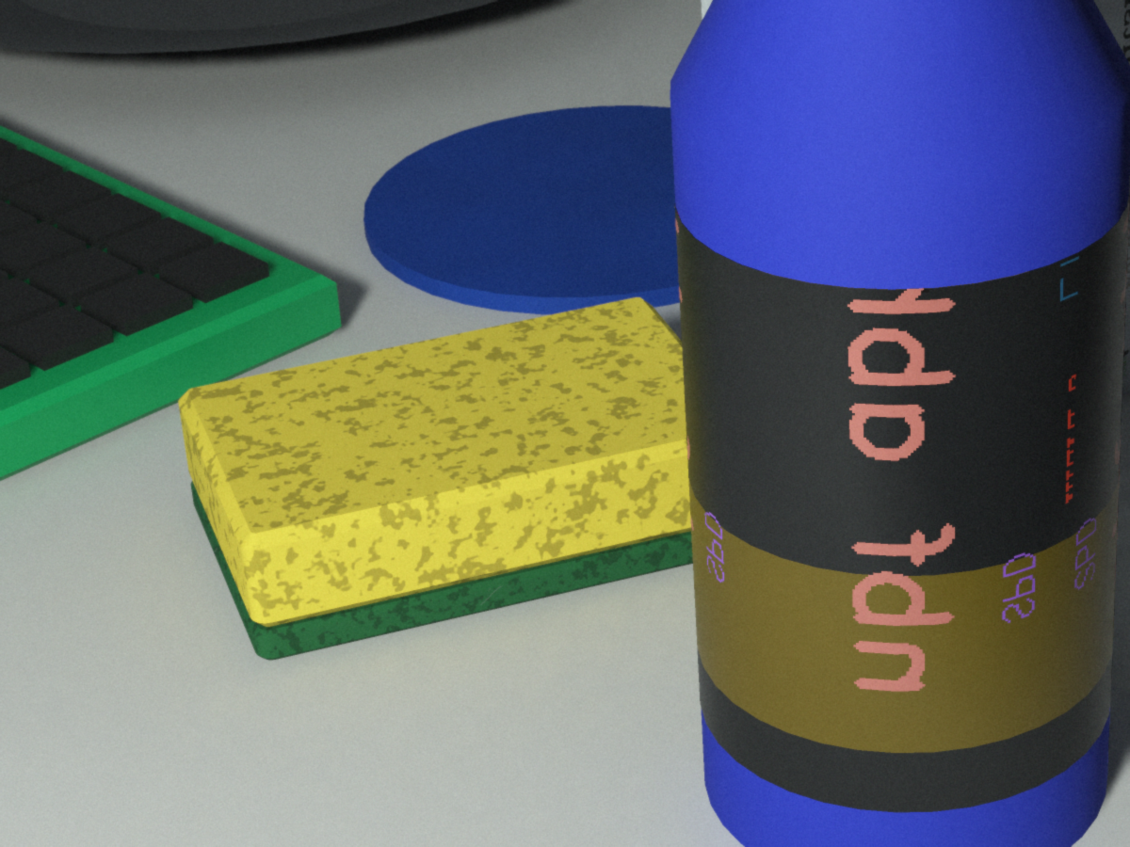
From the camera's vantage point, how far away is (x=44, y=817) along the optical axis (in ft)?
1.392

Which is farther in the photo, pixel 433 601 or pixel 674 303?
pixel 674 303

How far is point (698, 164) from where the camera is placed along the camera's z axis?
358 millimetres

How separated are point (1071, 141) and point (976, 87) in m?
0.015

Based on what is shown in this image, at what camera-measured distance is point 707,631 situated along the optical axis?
1.304 ft

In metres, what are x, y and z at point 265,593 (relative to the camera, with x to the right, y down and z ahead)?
(-0.049, 0.028, 0.451)

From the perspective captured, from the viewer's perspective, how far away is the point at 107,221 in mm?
579

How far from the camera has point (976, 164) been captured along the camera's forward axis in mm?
339

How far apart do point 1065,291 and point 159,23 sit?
1.355 feet

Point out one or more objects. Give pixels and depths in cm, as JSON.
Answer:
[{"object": "sponge", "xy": [443, 475], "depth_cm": 46.0}]

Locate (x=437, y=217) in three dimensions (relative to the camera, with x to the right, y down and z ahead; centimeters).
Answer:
(-2.8, -4.5, 60.1)

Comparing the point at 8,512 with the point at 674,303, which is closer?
the point at 8,512

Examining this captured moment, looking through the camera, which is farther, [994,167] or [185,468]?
[185,468]

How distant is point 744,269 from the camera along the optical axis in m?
0.356

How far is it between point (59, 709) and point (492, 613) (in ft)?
0.243

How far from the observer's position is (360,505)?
453mm

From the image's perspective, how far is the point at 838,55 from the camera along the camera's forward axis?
0.341 m

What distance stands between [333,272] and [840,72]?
0.262 m
